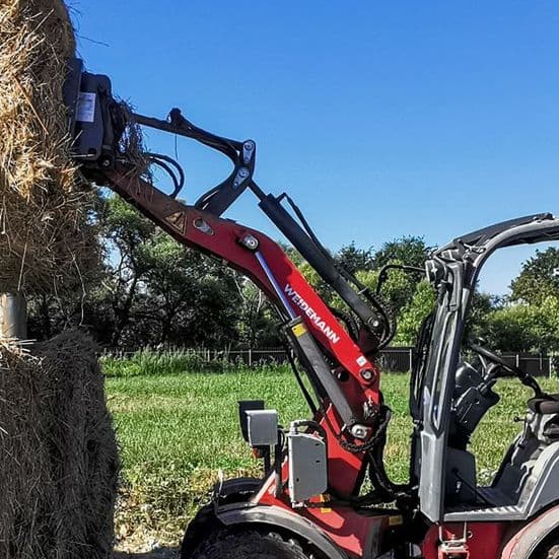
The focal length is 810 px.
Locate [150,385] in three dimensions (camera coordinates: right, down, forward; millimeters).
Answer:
(-3534, 2899, 22201)

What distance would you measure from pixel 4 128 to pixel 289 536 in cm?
266

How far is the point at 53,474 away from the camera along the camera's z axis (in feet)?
15.1

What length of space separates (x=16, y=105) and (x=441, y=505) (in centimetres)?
309

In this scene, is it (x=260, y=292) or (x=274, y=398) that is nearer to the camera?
(x=260, y=292)

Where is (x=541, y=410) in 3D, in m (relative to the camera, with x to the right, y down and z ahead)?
(1.63, 0.81, 4.99)

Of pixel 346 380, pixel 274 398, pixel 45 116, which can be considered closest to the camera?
pixel 45 116

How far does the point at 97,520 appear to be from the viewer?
5390 mm

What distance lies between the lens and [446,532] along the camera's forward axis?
4612mm

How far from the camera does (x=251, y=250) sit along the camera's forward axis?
480 cm

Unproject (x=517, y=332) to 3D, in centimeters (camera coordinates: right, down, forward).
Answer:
(763, 169, 2583)

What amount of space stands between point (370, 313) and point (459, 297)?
0.61m

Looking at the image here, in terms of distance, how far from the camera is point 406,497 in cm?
500

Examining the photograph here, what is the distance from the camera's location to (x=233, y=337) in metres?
32.5

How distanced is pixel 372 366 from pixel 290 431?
633mm

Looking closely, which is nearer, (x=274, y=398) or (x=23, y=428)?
(x=23, y=428)

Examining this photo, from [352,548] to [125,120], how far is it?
2774mm

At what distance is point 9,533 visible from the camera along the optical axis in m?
3.91

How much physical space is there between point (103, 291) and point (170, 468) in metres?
3.83

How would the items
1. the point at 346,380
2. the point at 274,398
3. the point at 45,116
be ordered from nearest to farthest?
the point at 45,116
the point at 346,380
the point at 274,398

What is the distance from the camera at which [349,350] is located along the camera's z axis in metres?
4.83

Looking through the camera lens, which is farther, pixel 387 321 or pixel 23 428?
pixel 387 321

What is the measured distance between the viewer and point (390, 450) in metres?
10.5
